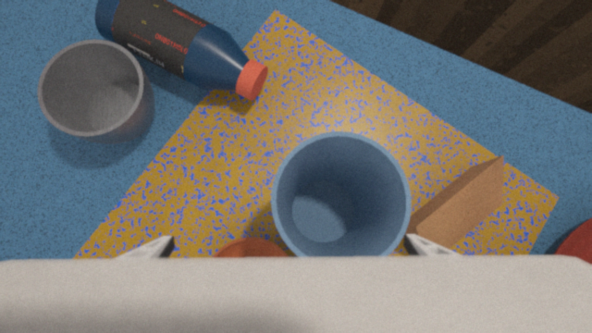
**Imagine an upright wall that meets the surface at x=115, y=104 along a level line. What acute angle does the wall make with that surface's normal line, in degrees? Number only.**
0

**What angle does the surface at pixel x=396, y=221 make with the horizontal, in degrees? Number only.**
82

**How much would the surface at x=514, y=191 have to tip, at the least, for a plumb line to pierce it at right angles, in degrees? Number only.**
0

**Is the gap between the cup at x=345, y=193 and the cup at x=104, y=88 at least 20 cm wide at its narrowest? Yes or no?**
no

